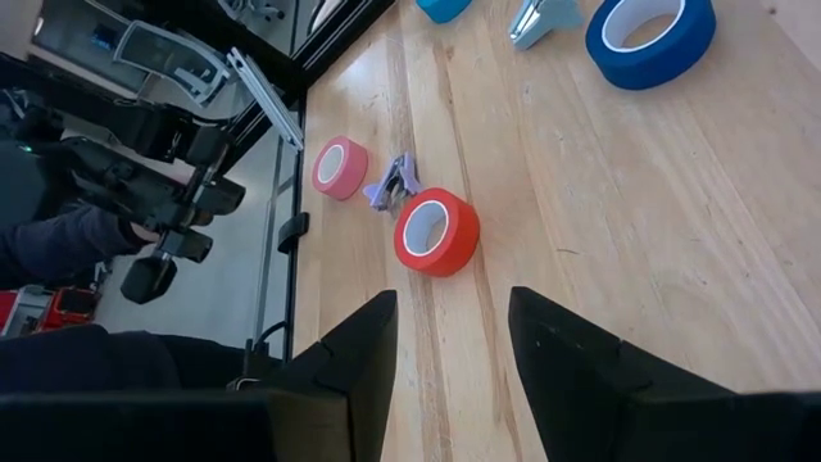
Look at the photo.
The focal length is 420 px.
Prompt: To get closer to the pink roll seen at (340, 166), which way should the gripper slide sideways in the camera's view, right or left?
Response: Left.

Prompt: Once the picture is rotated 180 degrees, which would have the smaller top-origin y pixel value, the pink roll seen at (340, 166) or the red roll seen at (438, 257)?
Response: The red roll.

